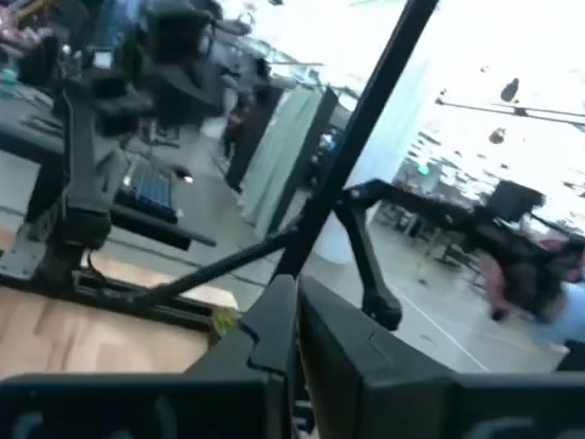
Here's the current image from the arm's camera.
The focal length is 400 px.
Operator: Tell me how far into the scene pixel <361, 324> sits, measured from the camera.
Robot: 7.7 centimetres
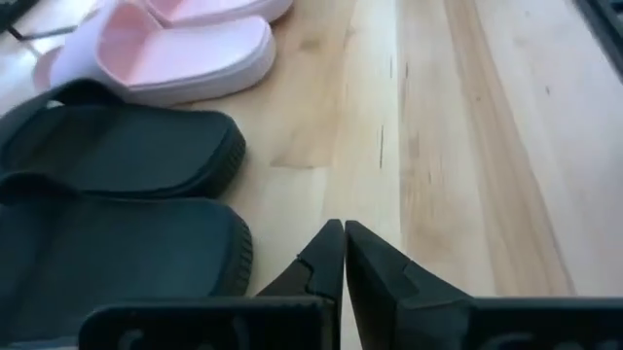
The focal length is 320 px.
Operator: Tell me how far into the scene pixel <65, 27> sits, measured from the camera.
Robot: 42.7 centimetres
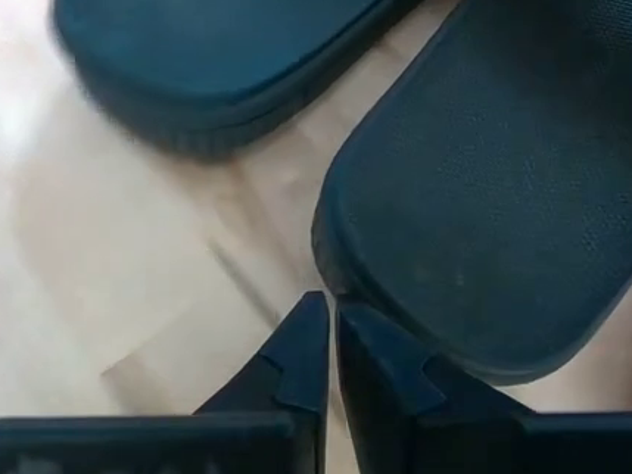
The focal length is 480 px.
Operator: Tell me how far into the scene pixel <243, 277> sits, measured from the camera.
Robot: 13.8 centimetres
